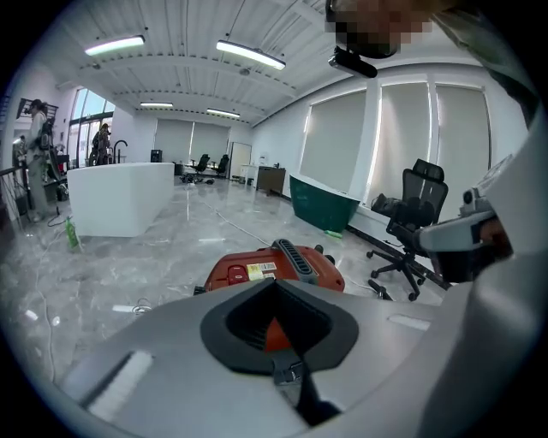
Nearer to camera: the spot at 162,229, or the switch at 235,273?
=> the switch at 235,273
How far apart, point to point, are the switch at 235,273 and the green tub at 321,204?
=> roughly 1638 millimetres
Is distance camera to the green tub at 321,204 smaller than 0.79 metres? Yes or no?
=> no
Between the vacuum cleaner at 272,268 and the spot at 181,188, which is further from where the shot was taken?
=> the spot at 181,188
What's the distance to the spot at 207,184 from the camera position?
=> roughly 3733 millimetres
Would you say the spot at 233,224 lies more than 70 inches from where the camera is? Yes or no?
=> no
